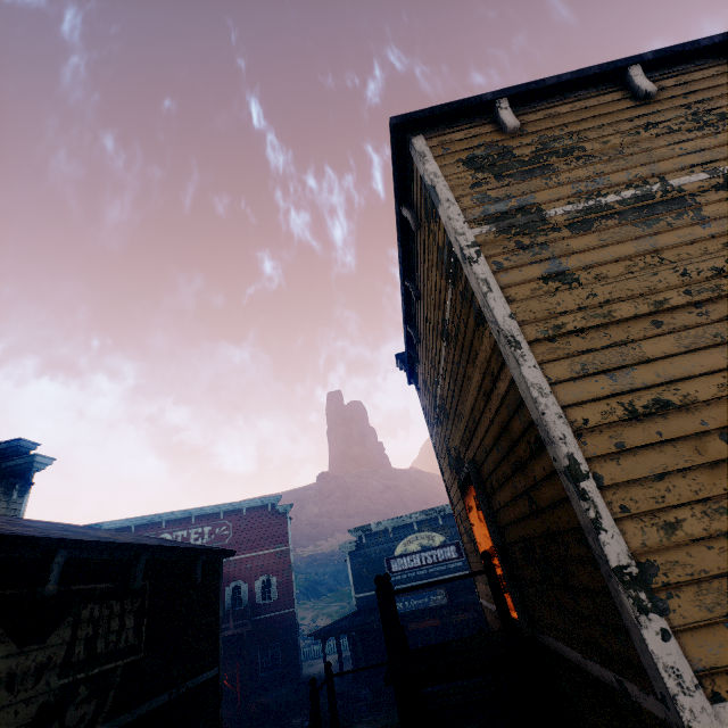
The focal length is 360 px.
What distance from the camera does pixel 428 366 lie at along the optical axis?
27.3ft

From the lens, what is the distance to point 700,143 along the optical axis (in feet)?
13.7

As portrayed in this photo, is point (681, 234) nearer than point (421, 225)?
Yes

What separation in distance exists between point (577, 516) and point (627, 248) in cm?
266

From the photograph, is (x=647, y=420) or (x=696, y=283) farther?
(x=696, y=283)

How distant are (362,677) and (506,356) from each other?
23807 millimetres

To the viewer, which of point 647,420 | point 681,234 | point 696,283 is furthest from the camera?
point 681,234

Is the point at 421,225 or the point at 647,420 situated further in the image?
the point at 421,225

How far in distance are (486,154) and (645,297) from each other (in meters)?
2.61

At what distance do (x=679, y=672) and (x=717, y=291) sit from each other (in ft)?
9.83

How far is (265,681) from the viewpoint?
926 inches

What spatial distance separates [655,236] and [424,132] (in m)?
3.09

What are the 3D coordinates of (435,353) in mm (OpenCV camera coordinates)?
(1363, -207, 6980)

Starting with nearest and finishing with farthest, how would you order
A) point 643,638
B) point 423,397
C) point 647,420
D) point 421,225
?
point 643,638 → point 647,420 → point 421,225 → point 423,397

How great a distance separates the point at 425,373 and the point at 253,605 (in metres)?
25.3

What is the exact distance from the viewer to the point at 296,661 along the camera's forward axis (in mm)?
24391

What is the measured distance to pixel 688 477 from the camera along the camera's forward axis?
2598 millimetres

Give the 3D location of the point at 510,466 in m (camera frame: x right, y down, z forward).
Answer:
(1.63, 1.15, 4.07)

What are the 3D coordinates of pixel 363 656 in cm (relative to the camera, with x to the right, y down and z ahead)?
(-3, 1632, 2028)

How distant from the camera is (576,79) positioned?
15.6 ft

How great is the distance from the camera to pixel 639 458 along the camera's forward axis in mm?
2693

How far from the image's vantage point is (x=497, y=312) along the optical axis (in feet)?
11.3

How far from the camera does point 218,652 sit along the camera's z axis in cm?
744
